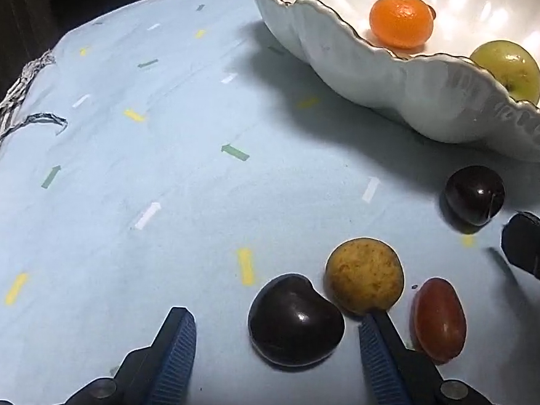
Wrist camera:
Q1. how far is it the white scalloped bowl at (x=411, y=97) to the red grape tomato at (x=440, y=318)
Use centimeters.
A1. 8.5 cm

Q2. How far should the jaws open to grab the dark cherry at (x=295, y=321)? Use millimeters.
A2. 29 mm

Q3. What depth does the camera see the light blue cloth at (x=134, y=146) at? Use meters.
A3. 0.178 m

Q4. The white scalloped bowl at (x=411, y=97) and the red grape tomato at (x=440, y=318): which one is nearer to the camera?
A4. the red grape tomato

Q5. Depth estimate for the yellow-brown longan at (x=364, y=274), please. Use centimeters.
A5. 11.6 cm

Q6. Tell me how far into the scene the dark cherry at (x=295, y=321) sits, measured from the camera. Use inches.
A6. 4.1 in

